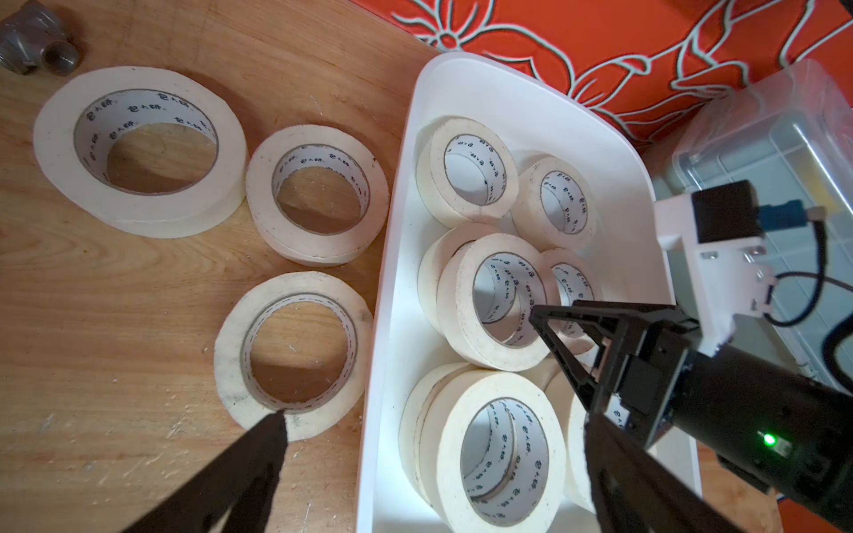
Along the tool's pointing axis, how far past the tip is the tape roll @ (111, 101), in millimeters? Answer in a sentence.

Depth-wise, along the approach, the tape roll @ (111, 101) lies in front of the fingers by 178 millimeters.

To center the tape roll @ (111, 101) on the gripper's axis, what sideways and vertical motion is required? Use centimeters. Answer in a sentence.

In the tool frame, pointing the fingers straight at the tape roll @ (111, 101) calls for a shift of 23.0 centimeters left and 8.6 centimeters up.

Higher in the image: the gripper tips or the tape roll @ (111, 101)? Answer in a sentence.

The tape roll @ (111, 101) is higher in the image.

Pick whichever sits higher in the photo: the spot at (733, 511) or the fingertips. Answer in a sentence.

In the photo, the fingertips appear higher than the spot at (733, 511).

